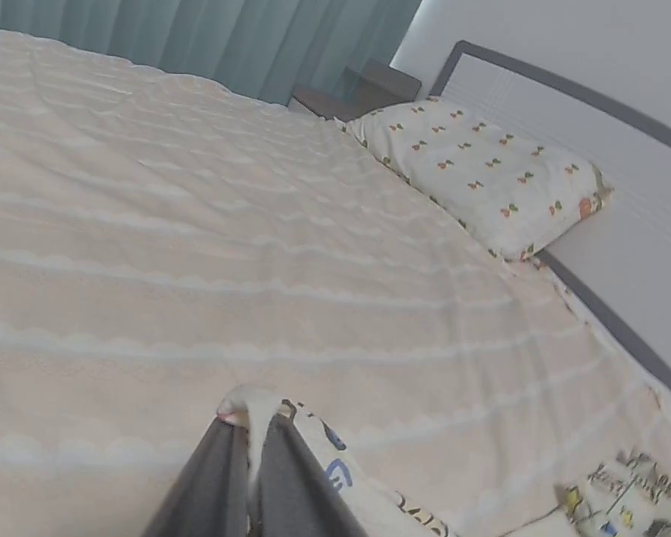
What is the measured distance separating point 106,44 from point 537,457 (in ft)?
4.659

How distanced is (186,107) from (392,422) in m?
0.693

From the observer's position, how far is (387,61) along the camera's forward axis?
1.534m

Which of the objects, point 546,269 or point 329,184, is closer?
point 329,184

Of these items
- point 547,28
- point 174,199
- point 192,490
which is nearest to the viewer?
point 192,490

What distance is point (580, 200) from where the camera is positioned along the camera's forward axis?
86.7 centimetres

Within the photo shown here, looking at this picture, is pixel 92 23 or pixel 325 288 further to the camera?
pixel 92 23

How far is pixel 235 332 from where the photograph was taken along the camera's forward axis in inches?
11.62

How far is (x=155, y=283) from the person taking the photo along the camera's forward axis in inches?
11.45

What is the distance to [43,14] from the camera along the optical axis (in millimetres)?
791

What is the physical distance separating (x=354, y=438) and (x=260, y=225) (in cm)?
26.8

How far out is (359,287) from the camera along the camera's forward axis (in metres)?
0.451

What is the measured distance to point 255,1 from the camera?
1127 mm

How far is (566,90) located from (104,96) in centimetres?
117.0

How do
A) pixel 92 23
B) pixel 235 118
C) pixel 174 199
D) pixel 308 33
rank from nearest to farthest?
pixel 174 199, pixel 235 118, pixel 92 23, pixel 308 33

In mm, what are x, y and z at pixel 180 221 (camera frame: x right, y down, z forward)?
(-160, -47, 376)

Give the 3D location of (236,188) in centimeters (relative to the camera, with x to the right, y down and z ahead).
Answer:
(-13.2, -10.7, 50.3)

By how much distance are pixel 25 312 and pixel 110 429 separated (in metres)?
0.102

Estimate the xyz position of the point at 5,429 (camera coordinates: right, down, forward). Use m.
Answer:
(-0.163, 0.091, 0.149)

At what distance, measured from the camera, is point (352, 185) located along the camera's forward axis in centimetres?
74.6

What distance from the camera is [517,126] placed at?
1.087m

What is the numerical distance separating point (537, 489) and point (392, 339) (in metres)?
0.197
